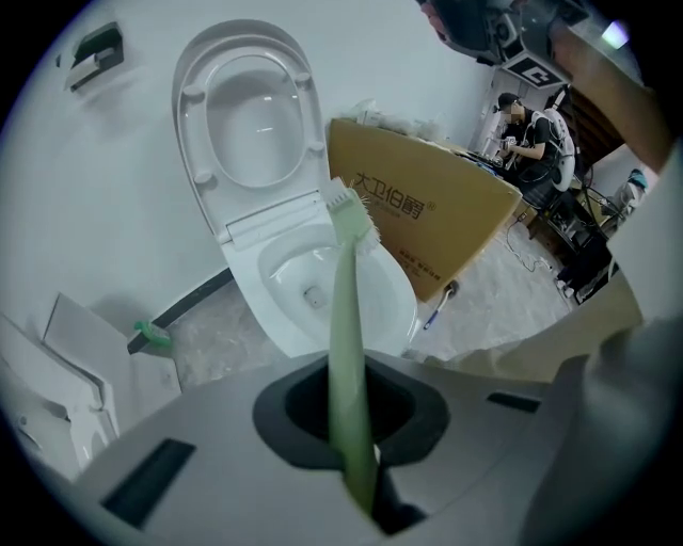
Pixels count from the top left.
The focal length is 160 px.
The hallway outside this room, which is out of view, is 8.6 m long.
Could you estimate how far the spot at column 449, row 309 is from the camera? Round it. Answer in a sentence.
Answer: The camera is 0.74 metres from the spot at column 449, row 309.
Tell me the distance between the camera and the bowl @ column 289, row 279. Round it. Tell me briefly.
Answer: About 0.51 metres.
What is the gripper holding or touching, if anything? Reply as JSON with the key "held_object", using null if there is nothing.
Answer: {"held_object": "pale green brush"}
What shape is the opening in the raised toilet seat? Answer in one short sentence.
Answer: The opening in the raised seat is oval.
the depth at the pale green toilet brush handle @ column 348, row 352? Round it. Tell me briefly.
Answer: About 0.09 metres.
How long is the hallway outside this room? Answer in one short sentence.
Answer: The hallway is 8.6 m long.
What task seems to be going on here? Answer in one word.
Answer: Cleaning
